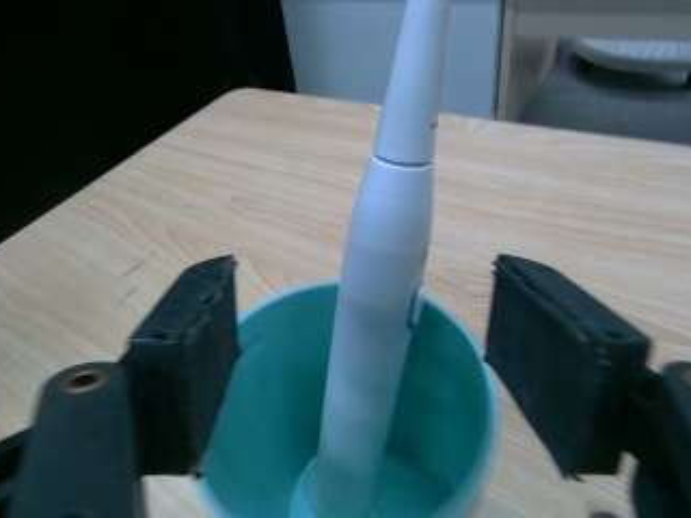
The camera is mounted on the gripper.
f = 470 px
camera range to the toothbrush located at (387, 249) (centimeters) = 12
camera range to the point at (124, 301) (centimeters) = 32
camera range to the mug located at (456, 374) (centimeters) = 15
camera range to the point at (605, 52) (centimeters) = 155
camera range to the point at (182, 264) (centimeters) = 34
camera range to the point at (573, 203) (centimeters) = 33
